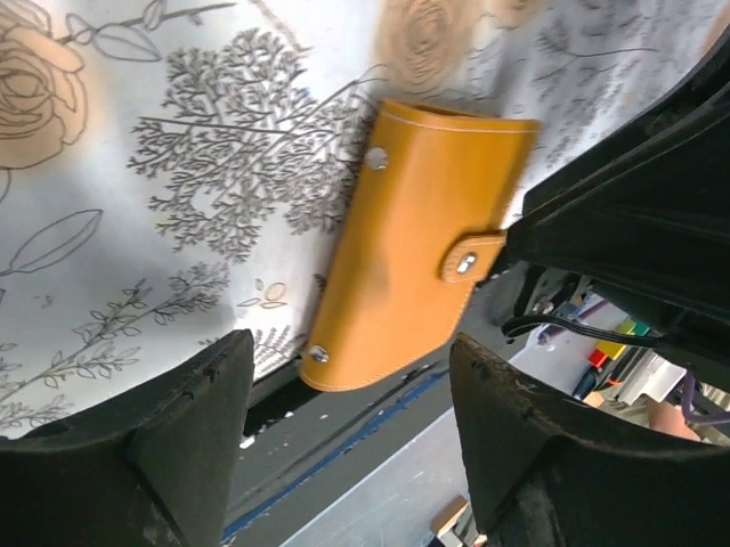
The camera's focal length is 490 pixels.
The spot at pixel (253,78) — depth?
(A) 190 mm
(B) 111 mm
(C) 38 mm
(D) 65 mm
B
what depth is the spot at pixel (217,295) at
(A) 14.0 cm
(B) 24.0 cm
A
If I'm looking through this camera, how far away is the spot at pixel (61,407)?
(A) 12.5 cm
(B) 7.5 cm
A
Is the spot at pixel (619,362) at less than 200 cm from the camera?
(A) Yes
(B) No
A
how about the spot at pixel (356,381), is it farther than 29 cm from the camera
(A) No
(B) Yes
A
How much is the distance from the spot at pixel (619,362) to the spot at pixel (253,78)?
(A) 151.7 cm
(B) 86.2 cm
B
